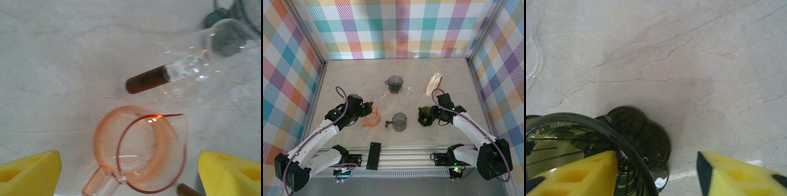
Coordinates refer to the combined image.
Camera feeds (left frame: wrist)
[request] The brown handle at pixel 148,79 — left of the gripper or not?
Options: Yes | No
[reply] No
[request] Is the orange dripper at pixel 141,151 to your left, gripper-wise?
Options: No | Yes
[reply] No
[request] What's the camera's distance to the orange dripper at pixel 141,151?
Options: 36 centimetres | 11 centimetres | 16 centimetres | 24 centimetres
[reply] 24 centimetres
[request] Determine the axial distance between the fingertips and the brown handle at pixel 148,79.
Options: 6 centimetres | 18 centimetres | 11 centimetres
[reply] 11 centimetres
